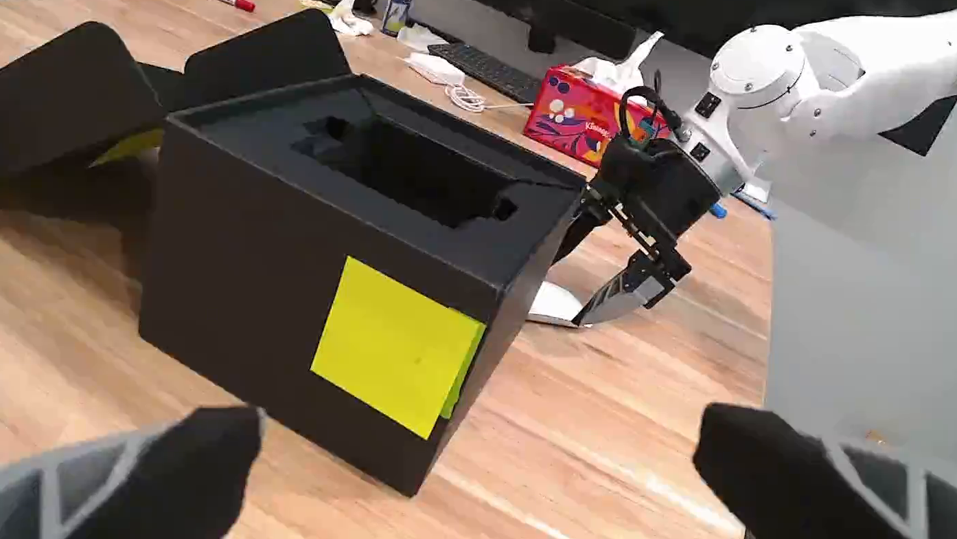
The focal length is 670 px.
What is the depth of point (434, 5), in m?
1.596
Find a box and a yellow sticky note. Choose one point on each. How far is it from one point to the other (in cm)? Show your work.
Box: pixel (355, 245), depth ≈ 33.7 cm
Yellow sticky note: pixel (397, 349), depth ≈ 34.8 cm
Gap across the image ≈ 5.8 cm
Depth gap = 34.8 − 33.7 = 1.1 cm
Straight-line distance = √(gap across the image² + depth gap²) = √(5.8² + 1.1²) = 5.9 cm
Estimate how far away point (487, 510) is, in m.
0.399
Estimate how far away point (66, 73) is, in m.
0.367
